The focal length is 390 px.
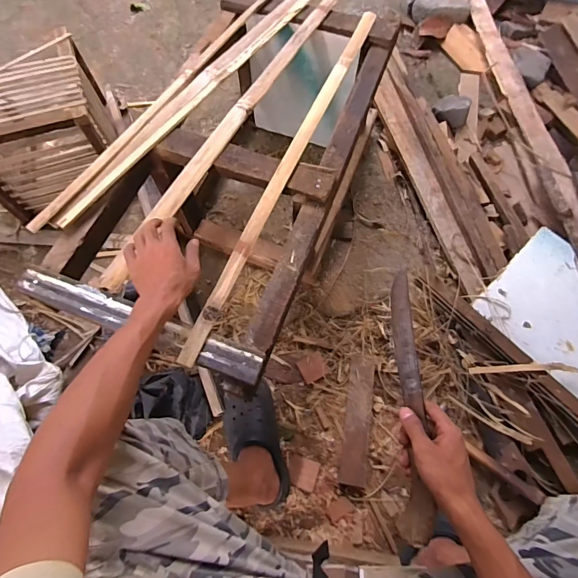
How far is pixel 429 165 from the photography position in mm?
1074

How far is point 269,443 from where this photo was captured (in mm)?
807

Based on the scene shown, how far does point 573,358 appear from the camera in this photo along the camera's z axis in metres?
0.866

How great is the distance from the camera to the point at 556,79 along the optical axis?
1161mm

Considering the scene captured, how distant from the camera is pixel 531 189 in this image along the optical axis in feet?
3.522

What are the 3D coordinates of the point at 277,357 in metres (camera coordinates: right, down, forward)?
(-0.028, 0.168, 0.948)

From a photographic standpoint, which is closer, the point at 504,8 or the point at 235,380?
the point at 235,380

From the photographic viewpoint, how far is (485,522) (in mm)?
421

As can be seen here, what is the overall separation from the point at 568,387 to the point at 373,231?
572 millimetres

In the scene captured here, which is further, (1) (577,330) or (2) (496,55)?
(2) (496,55)

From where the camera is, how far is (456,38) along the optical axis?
4.328 feet

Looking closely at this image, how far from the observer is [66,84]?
0.917 metres

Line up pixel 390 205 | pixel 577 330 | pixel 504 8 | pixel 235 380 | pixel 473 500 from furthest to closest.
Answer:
pixel 504 8 → pixel 390 205 → pixel 577 330 → pixel 235 380 → pixel 473 500

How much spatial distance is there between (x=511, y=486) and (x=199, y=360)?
704 mm

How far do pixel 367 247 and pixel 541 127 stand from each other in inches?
23.21

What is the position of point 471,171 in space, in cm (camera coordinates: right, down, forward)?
(50.6, -32.6, 106.9)

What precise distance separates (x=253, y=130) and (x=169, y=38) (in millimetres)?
496

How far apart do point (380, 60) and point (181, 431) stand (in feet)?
2.752

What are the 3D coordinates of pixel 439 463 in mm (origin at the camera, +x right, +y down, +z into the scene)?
(179, 208, 458)

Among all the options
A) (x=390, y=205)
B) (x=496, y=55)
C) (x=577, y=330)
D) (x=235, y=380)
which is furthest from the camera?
(x=496, y=55)

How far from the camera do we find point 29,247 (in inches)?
41.37

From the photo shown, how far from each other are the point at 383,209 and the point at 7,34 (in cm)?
148.1

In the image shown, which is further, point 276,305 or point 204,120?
point 204,120
